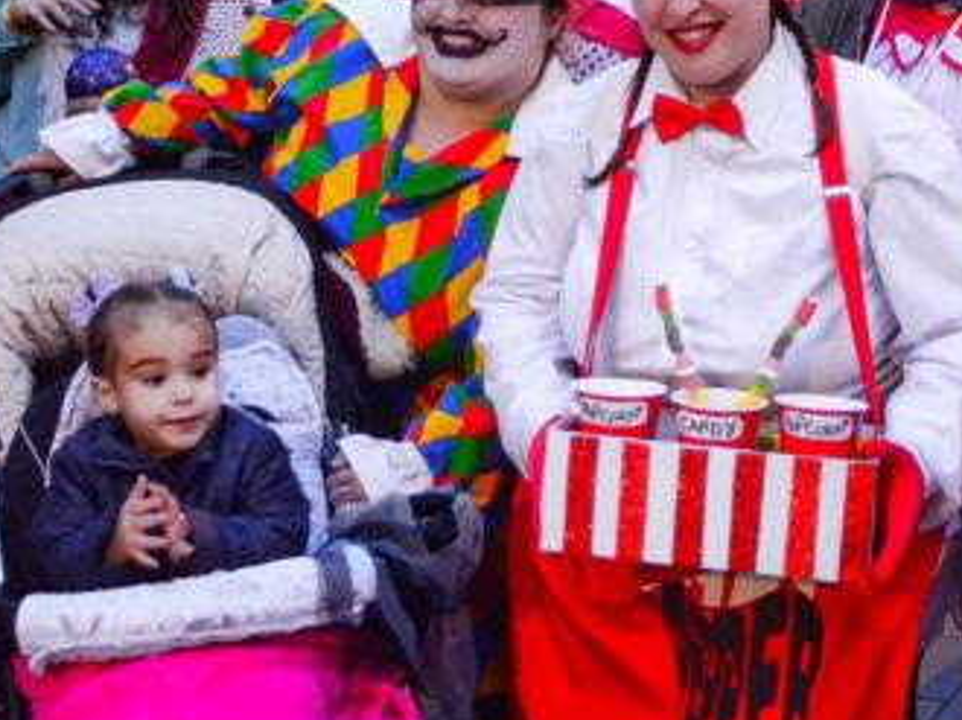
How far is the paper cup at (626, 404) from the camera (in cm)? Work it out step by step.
Endpoints: (573, 398), (663, 408)
True span ≈ 12.2 cm
Span in the image = √((663 − 573)² + (408 − 398)²) = 91 px
Focal length ≈ 2180 px
Distance from the camera = focal length × true span / span in the image = 2180 × 12.2 / 91 = 292.3 cm
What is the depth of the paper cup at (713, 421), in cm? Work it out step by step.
Endpoints: (670, 401), (767, 407)
True span ≈ 12.9 cm
Span in the image = √((767 − 670)² + (407 − 401)²) = 97 px
Distance from the camera = focal length × true span / span in the image = 2180 × 12.9 / 97 = 289.9 cm
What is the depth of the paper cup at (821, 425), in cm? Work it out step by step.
Endpoints: (776, 420), (865, 426)
True span ≈ 11.7 cm
Span in the image = √((865 − 776)² + (426 − 420)²) = 89 px
Distance from the camera = focal length × true span / span in the image = 2180 × 11.7 / 89 = 286.6 cm
